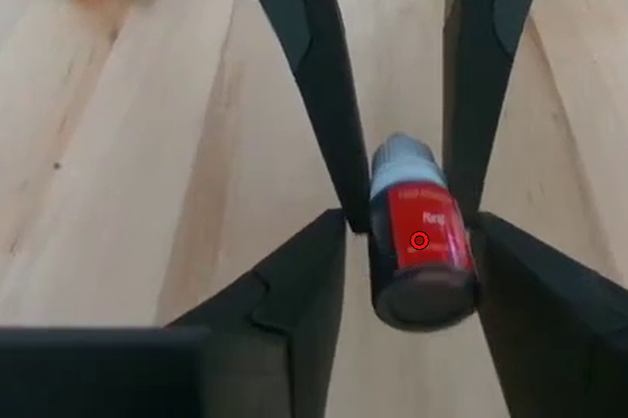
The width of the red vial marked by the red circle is 1.8 centimeters.
